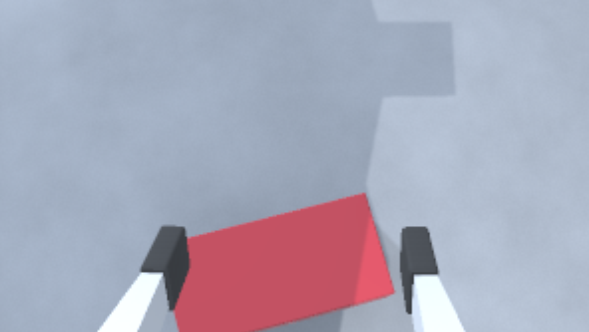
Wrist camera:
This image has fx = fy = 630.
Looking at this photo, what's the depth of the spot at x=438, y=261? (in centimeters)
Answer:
25.8 cm
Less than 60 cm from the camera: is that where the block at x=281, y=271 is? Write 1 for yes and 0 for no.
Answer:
1
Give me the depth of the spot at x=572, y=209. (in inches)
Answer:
10.4 in
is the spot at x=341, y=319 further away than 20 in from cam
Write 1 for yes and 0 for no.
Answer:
0
